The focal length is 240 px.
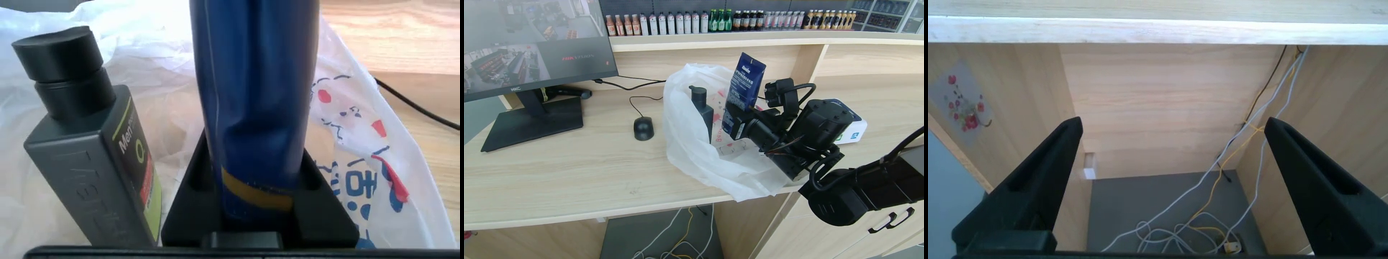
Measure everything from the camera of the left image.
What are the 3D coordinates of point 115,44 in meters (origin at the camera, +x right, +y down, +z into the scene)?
(-0.082, -0.062, 0.171)

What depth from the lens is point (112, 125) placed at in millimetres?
111

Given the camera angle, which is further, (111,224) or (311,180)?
(111,224)

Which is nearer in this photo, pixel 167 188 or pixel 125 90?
pixel 125 90

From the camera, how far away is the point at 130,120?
12.7 centimetres

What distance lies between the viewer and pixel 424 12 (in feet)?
1.032

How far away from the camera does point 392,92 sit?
0.286m

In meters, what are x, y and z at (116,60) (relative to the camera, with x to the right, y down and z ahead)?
(-0.084, -0.052, 0.176)

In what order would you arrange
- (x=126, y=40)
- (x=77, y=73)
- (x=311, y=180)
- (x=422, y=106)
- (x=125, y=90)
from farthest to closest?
(x=422, y=106)
(x=126, y=40)
(x=125, y=90)
(x=77, y=73)
(x=311, y=180)

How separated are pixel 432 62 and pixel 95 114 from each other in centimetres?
44.7

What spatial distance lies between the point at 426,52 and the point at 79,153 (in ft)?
1.473

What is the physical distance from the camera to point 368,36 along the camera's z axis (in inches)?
13.87

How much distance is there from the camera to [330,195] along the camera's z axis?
7.5 centimetres

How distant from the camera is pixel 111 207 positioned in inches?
4.65

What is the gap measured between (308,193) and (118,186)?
0.289 ft

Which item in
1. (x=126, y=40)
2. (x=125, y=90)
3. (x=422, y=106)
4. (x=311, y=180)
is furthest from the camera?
(x=422, y=106)

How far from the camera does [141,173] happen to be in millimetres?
135

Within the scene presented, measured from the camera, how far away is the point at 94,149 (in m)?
0.102

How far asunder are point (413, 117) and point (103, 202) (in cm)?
29.3

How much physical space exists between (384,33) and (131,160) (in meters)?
0.392

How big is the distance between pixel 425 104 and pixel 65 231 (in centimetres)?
36.4

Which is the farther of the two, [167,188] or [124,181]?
[167,188]

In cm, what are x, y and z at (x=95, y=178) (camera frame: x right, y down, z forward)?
(-6.2, 2.3, 10.8)
